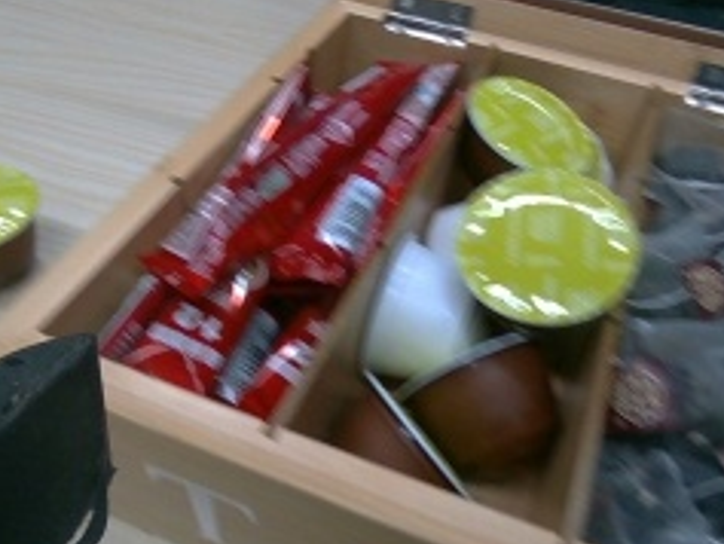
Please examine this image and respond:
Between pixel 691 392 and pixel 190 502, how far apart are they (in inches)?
5.74

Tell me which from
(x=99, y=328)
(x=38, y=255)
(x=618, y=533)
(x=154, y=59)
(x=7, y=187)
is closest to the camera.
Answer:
(x=618, y=533)

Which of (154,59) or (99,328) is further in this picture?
(154,59)

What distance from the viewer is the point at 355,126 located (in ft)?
0.777

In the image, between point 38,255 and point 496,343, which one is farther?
point 38,255

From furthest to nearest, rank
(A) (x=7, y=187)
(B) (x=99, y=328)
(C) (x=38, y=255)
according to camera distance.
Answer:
(C) (x=38, y=255) > (A) (x=7, y=187) > (B) (x=99, y=328)

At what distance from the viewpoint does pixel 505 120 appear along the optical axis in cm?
25.7

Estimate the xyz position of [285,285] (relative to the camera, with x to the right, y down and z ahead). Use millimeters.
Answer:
(-23, 4, 207)

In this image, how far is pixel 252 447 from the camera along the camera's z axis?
14.9 cm

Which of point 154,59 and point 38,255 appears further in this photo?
point 154,59

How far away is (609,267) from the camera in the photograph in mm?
190

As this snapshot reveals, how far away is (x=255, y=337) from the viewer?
0.212m

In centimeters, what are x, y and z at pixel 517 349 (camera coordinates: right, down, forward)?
(4.6, 2.3, 19.3)

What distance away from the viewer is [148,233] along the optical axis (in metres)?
0.203

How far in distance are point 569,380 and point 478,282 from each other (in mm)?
45

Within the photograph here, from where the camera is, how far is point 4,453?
0.062 m

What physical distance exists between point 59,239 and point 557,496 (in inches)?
9.48

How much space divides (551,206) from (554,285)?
0.028m

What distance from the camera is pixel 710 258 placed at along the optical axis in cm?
22.2

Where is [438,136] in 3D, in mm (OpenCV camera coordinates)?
(28, -49, 242)

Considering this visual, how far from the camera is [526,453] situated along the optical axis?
195 mm

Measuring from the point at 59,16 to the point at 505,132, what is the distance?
1.123ft

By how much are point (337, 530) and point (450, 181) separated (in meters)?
0.157
